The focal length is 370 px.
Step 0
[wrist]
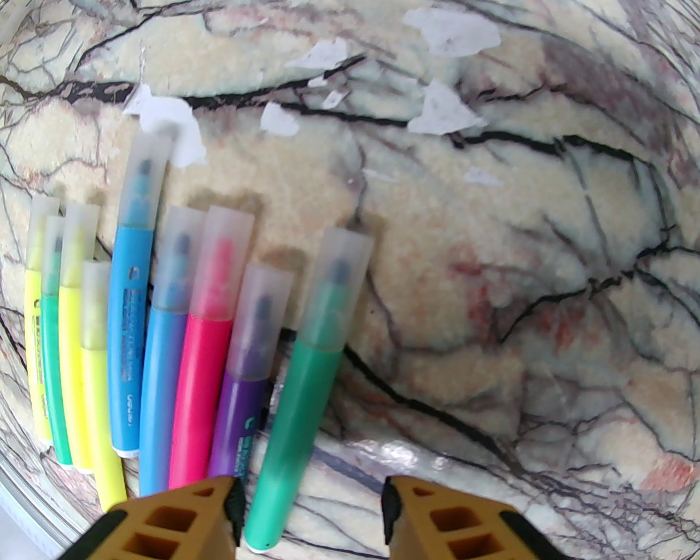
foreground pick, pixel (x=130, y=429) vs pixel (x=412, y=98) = pixel (x=412, y=98)
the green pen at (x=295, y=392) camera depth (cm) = 11.1
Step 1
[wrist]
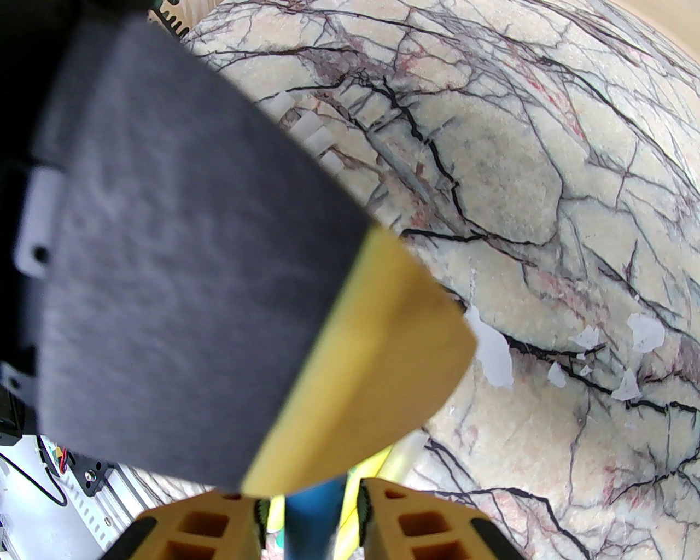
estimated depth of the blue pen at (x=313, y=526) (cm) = 7.8
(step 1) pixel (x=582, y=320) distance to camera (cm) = 17.1
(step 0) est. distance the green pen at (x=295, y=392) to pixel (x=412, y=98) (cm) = 10.2
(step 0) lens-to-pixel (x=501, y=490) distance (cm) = 11.0
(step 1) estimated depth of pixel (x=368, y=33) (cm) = 27.7
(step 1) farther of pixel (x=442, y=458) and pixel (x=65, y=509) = pixel (x=65, y=509)
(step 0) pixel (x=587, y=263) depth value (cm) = 9.9
